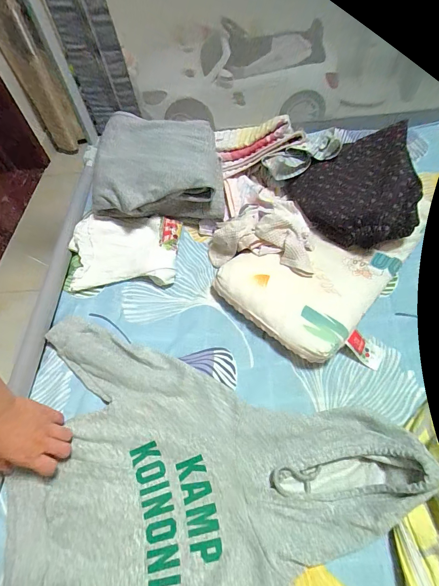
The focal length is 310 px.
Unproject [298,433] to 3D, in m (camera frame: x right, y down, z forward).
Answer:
(0.117, 0.207, 0.464)

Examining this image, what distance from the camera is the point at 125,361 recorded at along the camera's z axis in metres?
0.526

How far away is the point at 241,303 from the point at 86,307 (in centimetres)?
30.0

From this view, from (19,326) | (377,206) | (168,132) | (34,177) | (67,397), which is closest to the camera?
(67,397)

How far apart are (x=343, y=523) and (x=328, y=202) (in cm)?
53.1

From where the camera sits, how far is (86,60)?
2.278 ft

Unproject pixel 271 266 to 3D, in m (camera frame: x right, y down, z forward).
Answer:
(0.100, -0.050, 0.602)

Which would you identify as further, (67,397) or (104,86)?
(104,86)

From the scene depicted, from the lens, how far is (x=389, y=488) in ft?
1.350

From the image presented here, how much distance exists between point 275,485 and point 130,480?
0.678ft

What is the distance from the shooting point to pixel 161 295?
0.620m

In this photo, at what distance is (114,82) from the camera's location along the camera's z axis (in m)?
0.744

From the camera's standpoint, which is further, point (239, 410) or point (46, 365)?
point (46, 365)

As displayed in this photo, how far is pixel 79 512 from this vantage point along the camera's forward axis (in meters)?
0.427

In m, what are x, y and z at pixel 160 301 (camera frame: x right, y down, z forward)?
(-0.115, 0.017, 0.614)

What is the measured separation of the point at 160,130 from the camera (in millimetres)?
666

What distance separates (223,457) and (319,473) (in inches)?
5.56

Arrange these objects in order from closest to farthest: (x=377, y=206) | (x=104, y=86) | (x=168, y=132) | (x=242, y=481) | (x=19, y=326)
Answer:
(x=242, y=481) < (x=377, y=206) < (x=168, y=132) < (x=104, y=86) < (x=19, y=326)

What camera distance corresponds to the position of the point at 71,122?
163.8cm

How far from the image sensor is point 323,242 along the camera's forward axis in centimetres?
63.7

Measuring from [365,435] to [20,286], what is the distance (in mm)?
1377

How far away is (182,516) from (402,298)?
53.3 cm

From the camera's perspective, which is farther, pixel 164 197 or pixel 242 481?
pixel 164 197
